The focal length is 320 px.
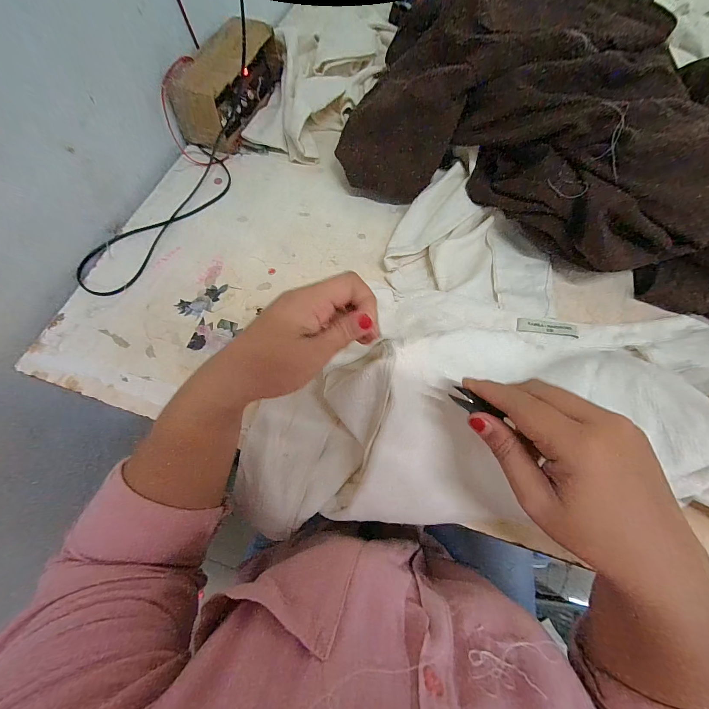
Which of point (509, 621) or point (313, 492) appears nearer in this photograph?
point (509, 621)

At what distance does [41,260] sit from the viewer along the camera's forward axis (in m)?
0.346

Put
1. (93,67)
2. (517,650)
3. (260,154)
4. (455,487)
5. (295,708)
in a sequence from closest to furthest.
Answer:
(295,708) → (517,650) → (455,487) → (93,67) → (260,154)

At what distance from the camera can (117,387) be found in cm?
33.4

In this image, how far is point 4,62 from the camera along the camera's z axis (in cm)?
28.7

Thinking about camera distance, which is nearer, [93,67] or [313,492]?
[313,492]

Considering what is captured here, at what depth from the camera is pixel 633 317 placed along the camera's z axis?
1.220 ft

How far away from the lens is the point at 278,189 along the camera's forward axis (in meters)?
0.448

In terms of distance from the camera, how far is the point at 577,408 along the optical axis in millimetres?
178

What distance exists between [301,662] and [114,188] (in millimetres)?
511

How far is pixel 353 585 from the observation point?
215 mm

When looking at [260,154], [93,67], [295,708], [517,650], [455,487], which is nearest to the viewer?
[295,708]

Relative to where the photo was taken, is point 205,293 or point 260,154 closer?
point 205,293

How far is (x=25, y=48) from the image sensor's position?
0.978 feet

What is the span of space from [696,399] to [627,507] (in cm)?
20.2

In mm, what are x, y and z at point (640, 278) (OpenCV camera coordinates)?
(342, -90, 393)

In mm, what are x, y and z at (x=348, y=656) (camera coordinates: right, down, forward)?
(-4, 169, 176)

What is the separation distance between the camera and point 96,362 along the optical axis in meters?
0.342

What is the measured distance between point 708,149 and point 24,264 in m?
0.729

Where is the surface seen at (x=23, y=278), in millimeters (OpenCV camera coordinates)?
(-348, -79, 332)

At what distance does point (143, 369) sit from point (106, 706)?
10.78 inches

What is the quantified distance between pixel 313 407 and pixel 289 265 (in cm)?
19.0

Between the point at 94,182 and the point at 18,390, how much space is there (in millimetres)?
250
